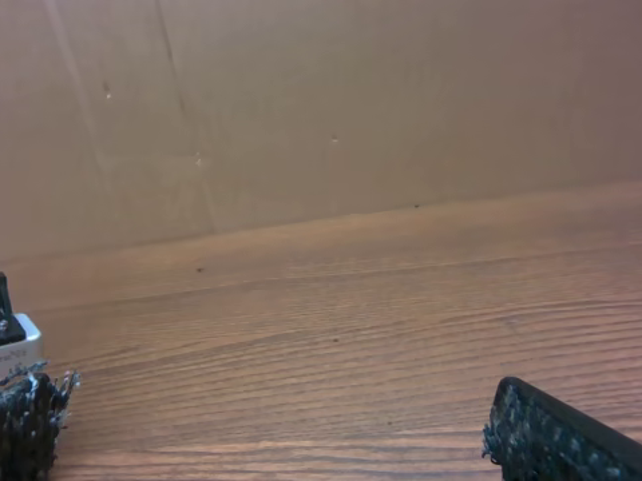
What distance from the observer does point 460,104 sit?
0.563 m

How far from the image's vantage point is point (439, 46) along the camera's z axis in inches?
21.01

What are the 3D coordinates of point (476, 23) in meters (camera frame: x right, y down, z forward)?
(0.181, -0.255, 0.522)

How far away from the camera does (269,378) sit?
1.168 feet

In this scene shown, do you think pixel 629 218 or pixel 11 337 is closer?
pixel 11 337

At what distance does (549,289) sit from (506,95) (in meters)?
0.270

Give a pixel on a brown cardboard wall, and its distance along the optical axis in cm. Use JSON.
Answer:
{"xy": [327, 107], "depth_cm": 56.5}

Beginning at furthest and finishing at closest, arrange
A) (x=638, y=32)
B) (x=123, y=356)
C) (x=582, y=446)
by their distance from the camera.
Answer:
(x=638, y=32), (x=123, y=356), (x=582, y=446)

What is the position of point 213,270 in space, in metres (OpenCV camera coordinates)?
(-0.136, 0.038, 0.536)

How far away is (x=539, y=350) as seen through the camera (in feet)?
1.139

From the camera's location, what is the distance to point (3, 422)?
6.9 cm

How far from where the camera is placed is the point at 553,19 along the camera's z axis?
0.521 meters

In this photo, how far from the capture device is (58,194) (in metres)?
0.614

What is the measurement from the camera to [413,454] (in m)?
0.280

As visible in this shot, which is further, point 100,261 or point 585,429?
point 100,261

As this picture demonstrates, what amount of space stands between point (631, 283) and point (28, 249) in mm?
781

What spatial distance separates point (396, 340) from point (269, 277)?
0.181 m

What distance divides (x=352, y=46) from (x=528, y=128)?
250mm
